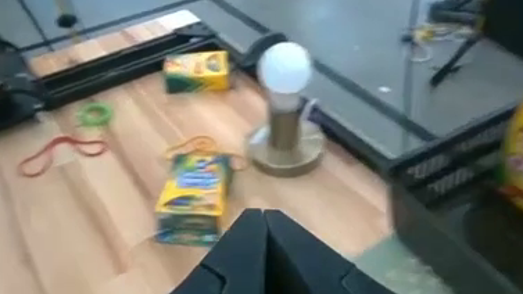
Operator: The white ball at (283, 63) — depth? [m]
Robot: Estimated at 0.484m.
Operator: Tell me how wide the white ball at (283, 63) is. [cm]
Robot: Probably around 5.8cm.
